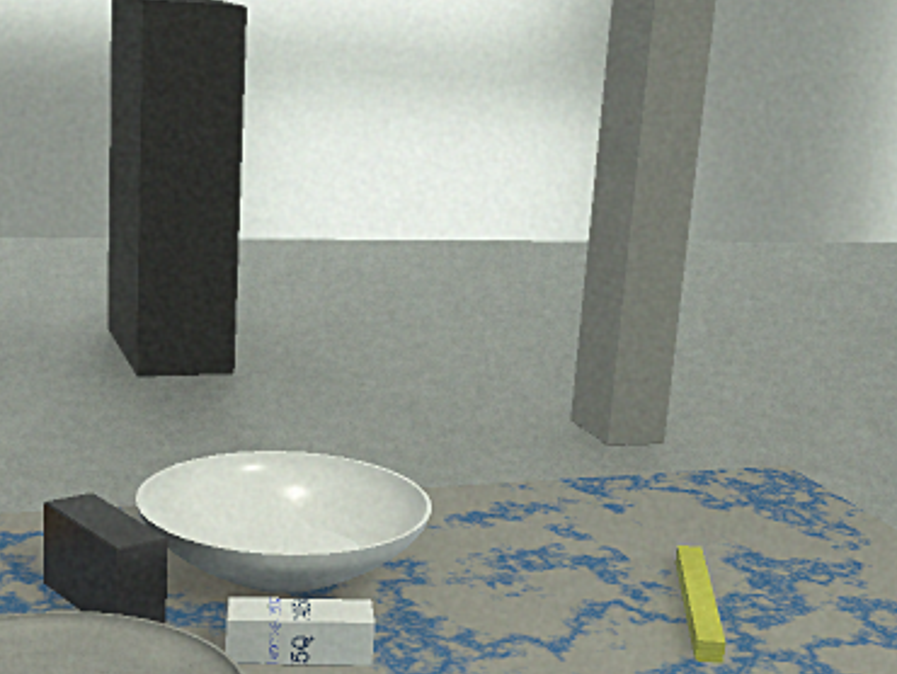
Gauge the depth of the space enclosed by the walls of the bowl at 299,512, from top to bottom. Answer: approximately 1.1 inches
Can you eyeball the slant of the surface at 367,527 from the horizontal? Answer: approximately 35°
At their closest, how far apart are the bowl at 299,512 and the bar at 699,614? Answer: approximately 4.7 inches
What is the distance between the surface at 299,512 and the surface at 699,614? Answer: approximately 7.8 inches
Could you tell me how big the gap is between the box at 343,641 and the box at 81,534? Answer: approximately 1.2 inches
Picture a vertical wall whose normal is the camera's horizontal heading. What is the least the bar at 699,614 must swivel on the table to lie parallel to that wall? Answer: approximately 86°
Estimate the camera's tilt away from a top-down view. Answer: approximately 76°
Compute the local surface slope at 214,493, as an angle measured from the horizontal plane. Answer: approximately 43°
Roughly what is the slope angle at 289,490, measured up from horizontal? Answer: approximately 42°
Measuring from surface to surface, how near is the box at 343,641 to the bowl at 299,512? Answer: approximately 0.5 inches
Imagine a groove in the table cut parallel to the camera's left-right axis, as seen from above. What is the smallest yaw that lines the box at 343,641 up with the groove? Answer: approximately 6°
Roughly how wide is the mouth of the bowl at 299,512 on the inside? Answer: approximately 5.0 inches
